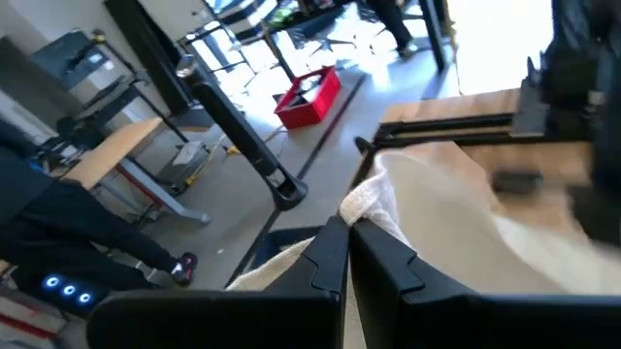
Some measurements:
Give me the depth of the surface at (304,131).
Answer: 281.2 centimeters
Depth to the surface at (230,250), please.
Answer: 211.2 centimeters
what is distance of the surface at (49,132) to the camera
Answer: 320.4 centimeters
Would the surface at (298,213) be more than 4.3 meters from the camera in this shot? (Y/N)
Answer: N
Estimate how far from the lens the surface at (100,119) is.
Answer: 290.0 centimeters
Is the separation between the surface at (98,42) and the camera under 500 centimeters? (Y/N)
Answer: Y
